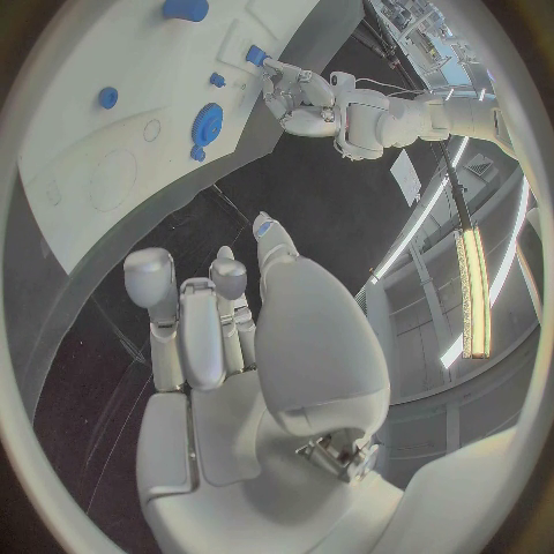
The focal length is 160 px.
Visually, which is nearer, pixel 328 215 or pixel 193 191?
pixel 193 191

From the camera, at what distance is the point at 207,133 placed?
18.6cm

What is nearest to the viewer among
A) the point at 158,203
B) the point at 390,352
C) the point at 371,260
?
the point at 158,203

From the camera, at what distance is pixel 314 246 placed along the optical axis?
1013 mm

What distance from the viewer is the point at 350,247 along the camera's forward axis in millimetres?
996

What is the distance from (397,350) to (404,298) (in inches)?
28.97

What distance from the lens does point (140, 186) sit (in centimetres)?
14.9

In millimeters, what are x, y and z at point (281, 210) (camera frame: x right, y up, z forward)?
(55, 333, 957)

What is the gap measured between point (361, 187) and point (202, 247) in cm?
102.0

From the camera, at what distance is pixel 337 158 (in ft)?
2.715

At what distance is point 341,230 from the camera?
0.967 meters

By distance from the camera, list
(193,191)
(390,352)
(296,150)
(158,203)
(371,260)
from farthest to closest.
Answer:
(390,352) → (371,260) → (296,150) → (193,191) → (158,203)

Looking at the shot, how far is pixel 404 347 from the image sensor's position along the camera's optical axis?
1.842 meters

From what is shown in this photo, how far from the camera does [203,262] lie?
2.408 feet

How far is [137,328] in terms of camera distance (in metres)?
0.496

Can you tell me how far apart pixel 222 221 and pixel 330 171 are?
70.9cm

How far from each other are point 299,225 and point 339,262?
356mm

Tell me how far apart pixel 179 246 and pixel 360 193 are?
1.104m

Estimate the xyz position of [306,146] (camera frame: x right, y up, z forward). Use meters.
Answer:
(0.209, 0.642, 0.820)

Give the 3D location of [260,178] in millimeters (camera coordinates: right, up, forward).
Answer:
(-76, 490, 901)

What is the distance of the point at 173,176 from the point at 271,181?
2.599ft

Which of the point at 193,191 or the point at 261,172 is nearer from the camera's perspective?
the point at 193,191
